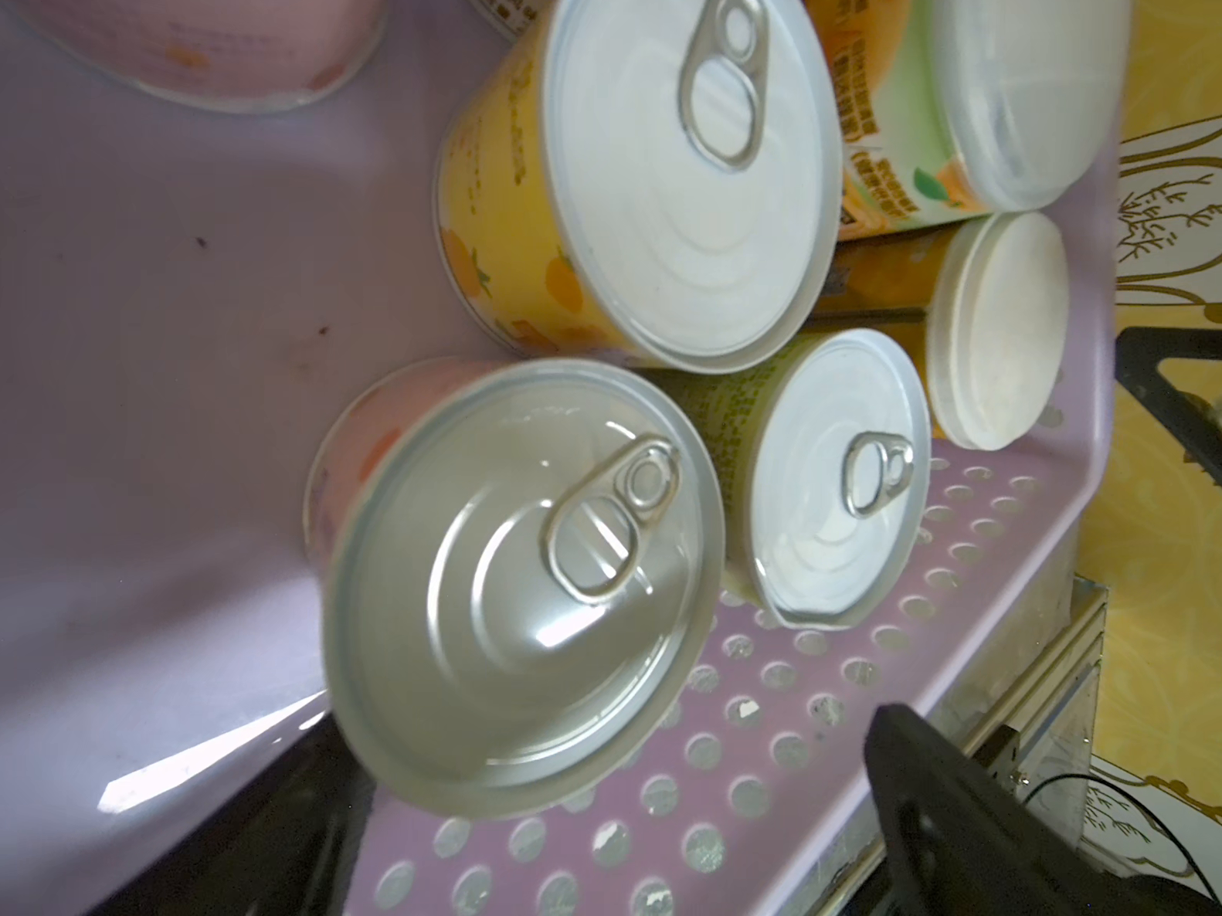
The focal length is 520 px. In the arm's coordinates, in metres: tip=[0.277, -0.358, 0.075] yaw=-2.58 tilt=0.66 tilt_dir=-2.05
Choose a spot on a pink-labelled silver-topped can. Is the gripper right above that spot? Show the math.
Pink-labelled silver-topped can: at (518, 583)
Spot straight below the gripper: (601, 717)
Offset right in the image ≈ -0.015 m
Offset up in the image ≈ 0.028 m
Image right, in the arm's axes = (cos(yaw), sin(yaw)) = (cos(-2.58), sin(-2.58)) = (-0.846, -0.533)
Image up, in the arm's axes = (-sin(yaw), cos(yaw)) = (0.533, -0.846)
Move = offset right × image right + offset up × image up = -0.015 × (-0.846, -0.533) + 0.028 × (0.533, -0.846) = (0.028, -0.016) m
Goal = tip + move = (0.277, -0.358) + (0.028, -0.016) = (0.305, -0.374) m
Length of the move = √(0.028² + (-0.016)²) = 0.032 m
Lined up (within 0.02 m)? 0.032 ≥ 0.02, so no
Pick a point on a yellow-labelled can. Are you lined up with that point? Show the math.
Yellow-labelled can: at (833, 480)
Spot straight below the gripper: (601, 717)
Offset right in the image ≈ 0.070 m
Offset up in the image ≈ 0.034 m
Image right, in the arm's axes = (cos(yaw), sin(yaw)) = (cos(-2.58), sin(-2.58)) = (-0.846, -0.533)
Image up, in the arm's axes = (-sin(yaw), cos(yaw)) = (0.533, -0.846)
Move = offset right × image right + offset up × image up = 0.070 × (-0.846, -0.533) + 0.034 × (0.533, -0.846) = (-0.041, -0.066) m
Goal = tip + move = (0.277, -0.358) + (-0.041, -0.066) = (0.236, -0.424) m
Length of the move = √((-0.041)² + (-0.066)²) = 0.078 m
Lined up (within 0.02 m)? 0.078 ≥ 0.02, so no
